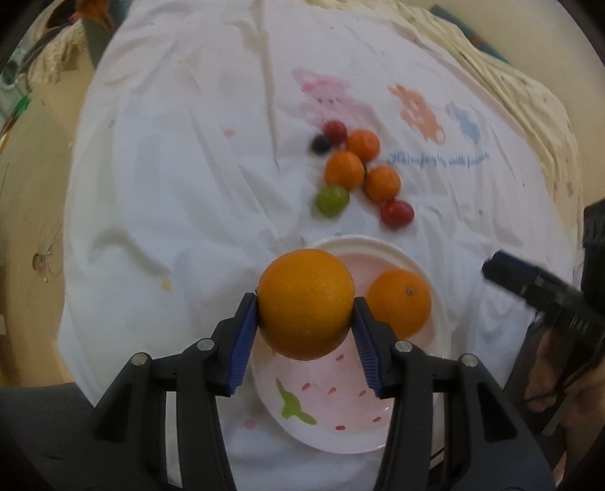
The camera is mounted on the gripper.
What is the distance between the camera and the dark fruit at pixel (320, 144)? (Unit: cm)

Around 25.1cm.

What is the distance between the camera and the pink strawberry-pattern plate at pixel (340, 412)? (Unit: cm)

Around 16.2cm.

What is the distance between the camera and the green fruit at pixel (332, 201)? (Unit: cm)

Around 21.8cm.

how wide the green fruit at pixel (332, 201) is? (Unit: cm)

Around 3.0cm.

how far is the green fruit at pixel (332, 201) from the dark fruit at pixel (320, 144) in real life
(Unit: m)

Around 0.081m.

